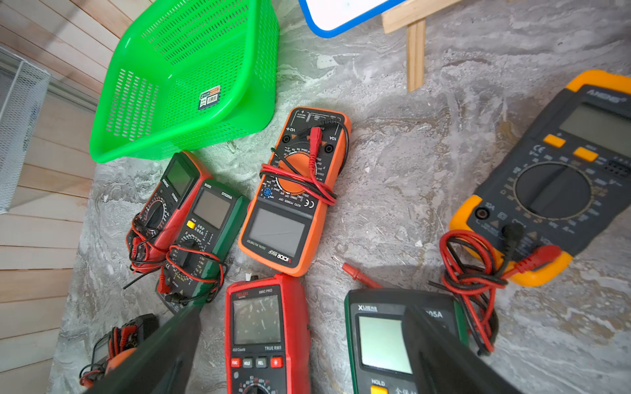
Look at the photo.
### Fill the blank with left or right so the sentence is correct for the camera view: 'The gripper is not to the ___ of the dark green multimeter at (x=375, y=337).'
right

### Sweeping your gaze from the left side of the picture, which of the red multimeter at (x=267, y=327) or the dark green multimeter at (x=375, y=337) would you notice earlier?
the red multimeter

